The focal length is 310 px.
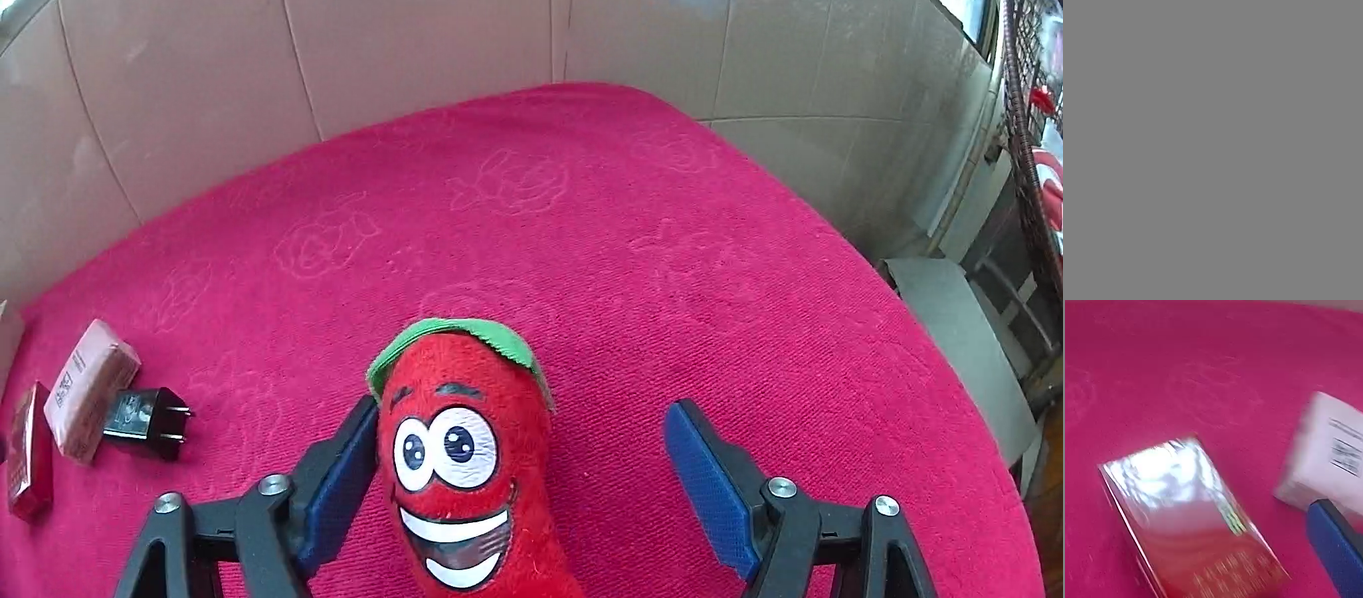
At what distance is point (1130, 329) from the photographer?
0.737 ft

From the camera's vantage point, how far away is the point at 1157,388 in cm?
19.7

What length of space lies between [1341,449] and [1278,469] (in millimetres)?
40

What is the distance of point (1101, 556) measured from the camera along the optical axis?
0.438 feet

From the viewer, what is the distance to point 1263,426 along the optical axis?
0.20 metres

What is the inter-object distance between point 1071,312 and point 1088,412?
0.12 metres

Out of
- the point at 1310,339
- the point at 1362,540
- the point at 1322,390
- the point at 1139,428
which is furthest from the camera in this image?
the point at 1310,339

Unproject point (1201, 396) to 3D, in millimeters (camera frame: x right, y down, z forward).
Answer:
(-8, -35, 201)

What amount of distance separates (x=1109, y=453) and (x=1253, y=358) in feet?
0.45

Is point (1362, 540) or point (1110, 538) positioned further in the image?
point (1110, 538)

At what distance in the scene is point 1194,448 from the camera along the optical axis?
0.492ft

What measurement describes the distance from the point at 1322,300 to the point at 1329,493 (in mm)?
260

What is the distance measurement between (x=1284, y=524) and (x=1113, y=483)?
9.3cm

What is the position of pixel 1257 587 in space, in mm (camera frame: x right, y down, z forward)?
(19, 59, 122)

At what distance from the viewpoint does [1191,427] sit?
18.6cm

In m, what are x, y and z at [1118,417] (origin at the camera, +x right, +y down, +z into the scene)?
(-0.057, -0.018, 0.178)

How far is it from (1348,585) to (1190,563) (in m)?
0.07

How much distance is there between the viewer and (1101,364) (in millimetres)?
197

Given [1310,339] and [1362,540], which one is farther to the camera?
[1310,339]

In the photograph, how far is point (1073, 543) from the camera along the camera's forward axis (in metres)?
0.13

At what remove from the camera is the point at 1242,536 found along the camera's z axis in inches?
5.21

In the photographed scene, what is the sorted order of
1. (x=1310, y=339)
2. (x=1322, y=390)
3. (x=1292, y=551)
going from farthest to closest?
1. (x=1310, y=339)
2. (x=1322, y=390)
3. (x=1292, y=551)

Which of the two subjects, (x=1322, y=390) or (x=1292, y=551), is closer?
(x=1292, y=551)
